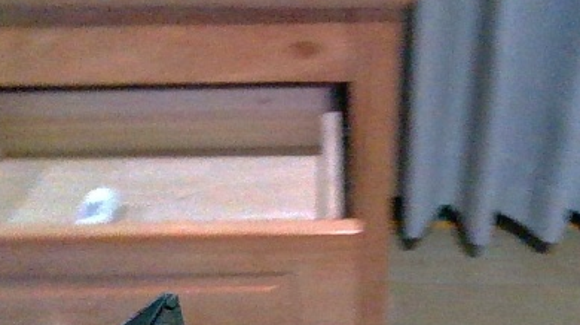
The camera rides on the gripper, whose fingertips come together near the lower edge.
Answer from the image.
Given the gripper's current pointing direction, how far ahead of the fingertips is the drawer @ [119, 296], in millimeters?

218 millimeters

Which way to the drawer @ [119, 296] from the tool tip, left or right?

left

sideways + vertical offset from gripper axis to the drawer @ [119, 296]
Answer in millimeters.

171 millimeters left, then 185 millimeters down

